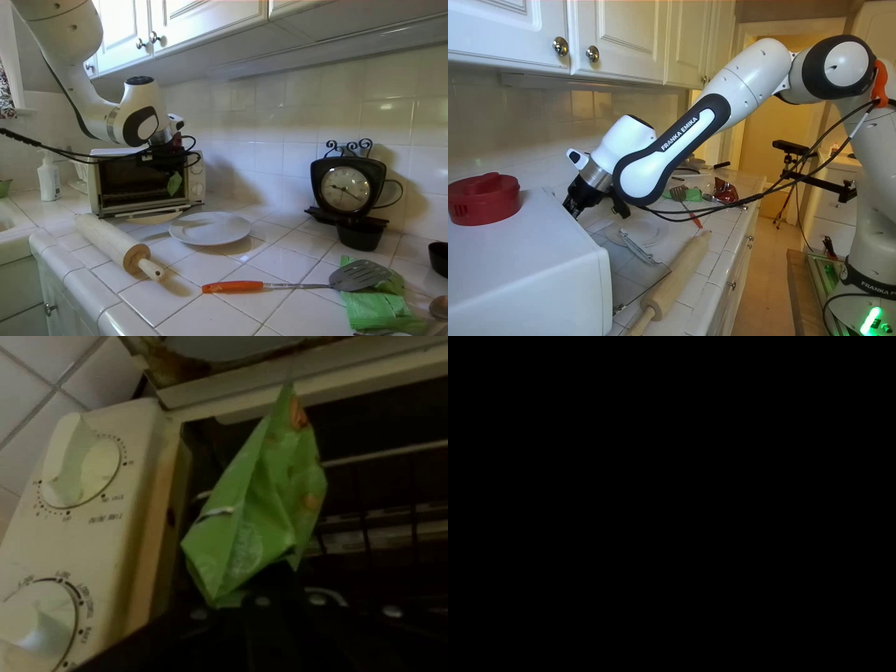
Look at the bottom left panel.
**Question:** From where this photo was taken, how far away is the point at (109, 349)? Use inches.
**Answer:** Around 9.0 in.

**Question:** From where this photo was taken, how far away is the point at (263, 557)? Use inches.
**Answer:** Around 5.8 in.

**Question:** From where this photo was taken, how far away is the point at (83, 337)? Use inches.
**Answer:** Around 8.8 in.

